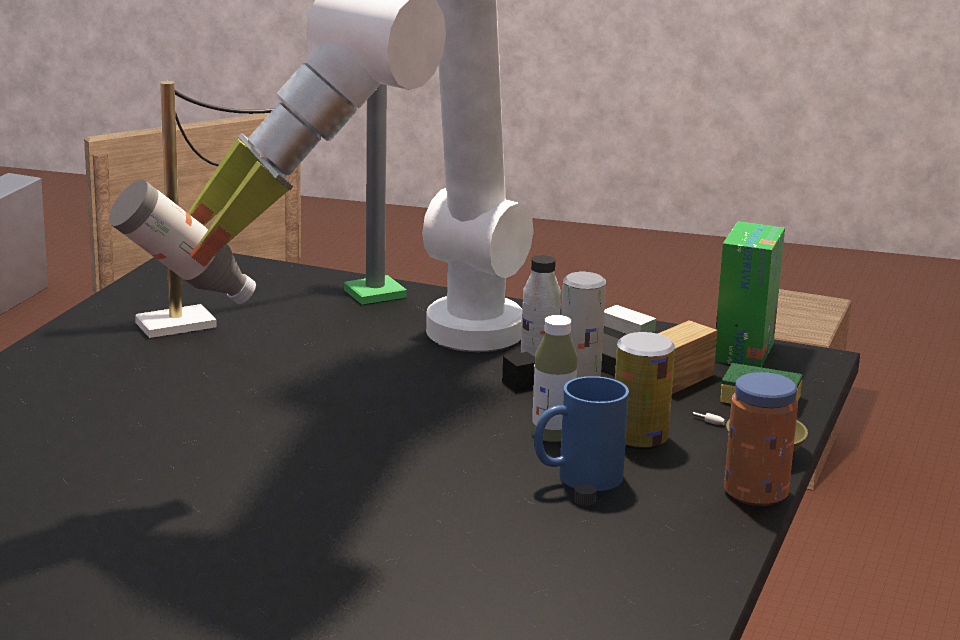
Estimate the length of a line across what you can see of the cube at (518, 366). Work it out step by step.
Physical size ~ 4.6 cm
Edges: (518, 353), (518, 390)
Size in the image = 390 - 353 = 37 px
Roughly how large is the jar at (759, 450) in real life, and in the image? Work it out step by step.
Physical size ~ 14.3 cm
Edges: (755, 505), (767, 373)
Size in the image = sqrt((767 - 755)**2 + (505 - 373)**2) = 133 px
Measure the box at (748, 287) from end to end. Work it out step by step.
Physical size ~ 17.8 cm
Edges: (741, 363), (755, 224)
Size in the image = sqrt((755 - 741)**2 + (363 - 224)**2) = 140 px
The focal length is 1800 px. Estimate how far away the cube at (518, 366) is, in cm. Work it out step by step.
Distance from the camera = focal length * physical size / size in the image = 1800 * 4.6 / 37 = 223.8 cm
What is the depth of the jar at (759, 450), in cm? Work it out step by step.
Distance from the camera = focal length * physical size / size in the image = 1800 * 14.3 / 133 = 193.5 cm
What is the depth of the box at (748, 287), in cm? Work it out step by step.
Distance from the camera = focal length * physical size / size in the image = 1800 * 17.8 / 140 = 228.9 cm
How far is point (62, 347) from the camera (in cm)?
229.9
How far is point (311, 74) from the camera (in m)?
1.839
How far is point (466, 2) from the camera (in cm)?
214.4
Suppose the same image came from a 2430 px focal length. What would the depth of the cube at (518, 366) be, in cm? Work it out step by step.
Distance from the camera = focal length * physical size / size in the image = 2430 * 4.6 / 37 = 302.1 cm
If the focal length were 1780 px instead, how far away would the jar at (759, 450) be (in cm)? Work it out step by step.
Distance from the camera = focal length * physical size / size in the image = 1780 * 14.3 / 133 = 191.4 cm
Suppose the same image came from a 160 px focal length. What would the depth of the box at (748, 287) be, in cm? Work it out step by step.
Distance from the camera = focal length * physical size / size in the image = 160 * 17.8 / 140 = 20.3 cm
